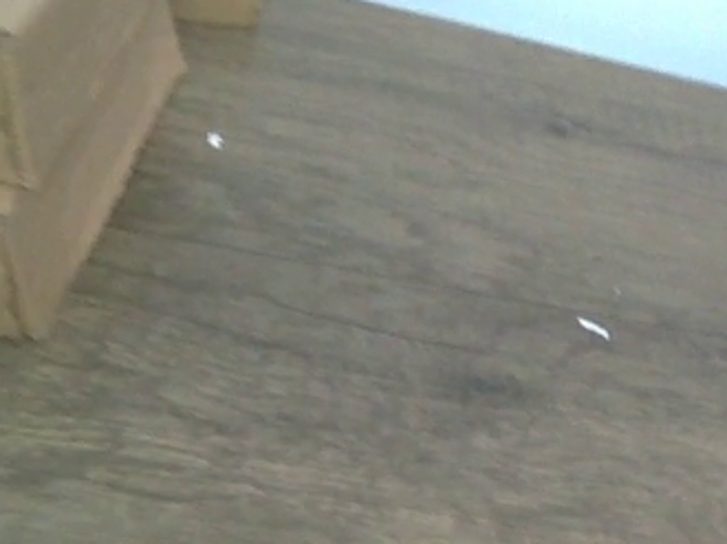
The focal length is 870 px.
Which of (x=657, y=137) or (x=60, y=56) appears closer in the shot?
(x=60, y=56)

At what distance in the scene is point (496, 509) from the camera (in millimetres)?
276

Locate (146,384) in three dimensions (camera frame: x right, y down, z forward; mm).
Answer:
(-71, 37, 291)

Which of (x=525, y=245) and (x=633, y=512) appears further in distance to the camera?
(x=525, y=245)

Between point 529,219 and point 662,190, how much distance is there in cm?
8.7

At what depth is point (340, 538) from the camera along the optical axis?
10.21 inches

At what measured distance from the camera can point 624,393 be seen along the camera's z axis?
325mm

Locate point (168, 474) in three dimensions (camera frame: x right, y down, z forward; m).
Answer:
(-0.059, 0.062, 0.267)

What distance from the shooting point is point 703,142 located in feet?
1.570

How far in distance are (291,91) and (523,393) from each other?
20.1 cm

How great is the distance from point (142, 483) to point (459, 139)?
241 mm

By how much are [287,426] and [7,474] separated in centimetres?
8.4

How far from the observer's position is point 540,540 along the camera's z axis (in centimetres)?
26.9

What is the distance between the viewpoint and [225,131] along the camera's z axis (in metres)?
0.402

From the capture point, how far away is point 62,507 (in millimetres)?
253

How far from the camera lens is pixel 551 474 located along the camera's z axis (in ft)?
0.952

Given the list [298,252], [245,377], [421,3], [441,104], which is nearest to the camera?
[245,377]

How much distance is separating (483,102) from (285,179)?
134 mm

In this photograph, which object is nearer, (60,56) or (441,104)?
(60,56)

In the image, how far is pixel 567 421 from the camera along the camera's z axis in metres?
0.309

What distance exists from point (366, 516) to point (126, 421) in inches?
3.22

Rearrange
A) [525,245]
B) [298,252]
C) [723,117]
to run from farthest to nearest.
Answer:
[723,117], [525,245], [298,252]

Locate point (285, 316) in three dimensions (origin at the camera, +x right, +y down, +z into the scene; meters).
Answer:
(-0.028, 0.017, 0.324)
